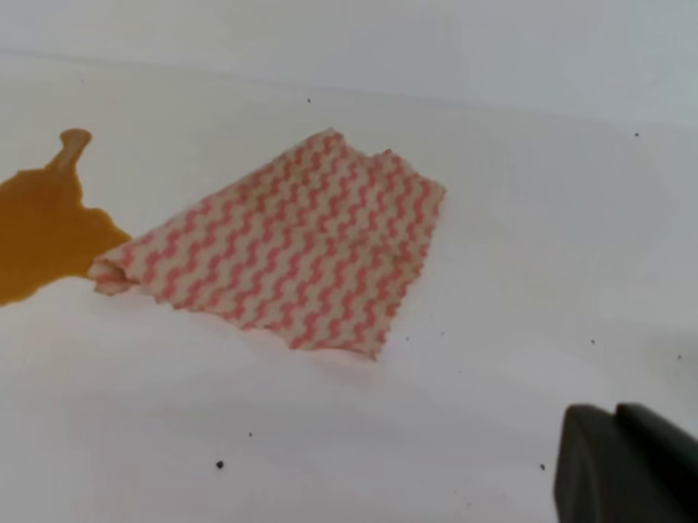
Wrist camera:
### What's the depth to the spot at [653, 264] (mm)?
451 mm

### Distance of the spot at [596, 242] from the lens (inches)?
18.2 in

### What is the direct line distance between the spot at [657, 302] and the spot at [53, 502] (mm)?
357 mm

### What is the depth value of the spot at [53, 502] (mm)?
273 mm

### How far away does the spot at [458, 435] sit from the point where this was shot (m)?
0.322 m

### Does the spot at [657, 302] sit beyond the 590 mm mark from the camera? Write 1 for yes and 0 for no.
0

